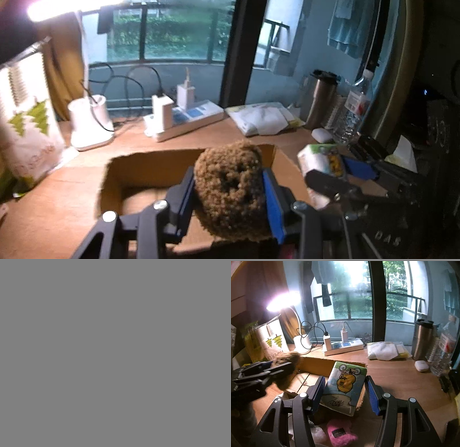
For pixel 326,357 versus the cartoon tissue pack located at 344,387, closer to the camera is the cartoon tissue pack located at 344,387.
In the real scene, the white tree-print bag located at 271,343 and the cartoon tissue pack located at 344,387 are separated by 42 cm, point to point.
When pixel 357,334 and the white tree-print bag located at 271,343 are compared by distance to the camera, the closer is the white tree-print bag located at 271,343.
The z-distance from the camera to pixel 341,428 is 13 cm.
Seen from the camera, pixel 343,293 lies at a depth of 43 cm.
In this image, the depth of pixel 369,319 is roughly 50 cm.
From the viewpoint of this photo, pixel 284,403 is 6 cm away.
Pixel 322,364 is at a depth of 27 cm.
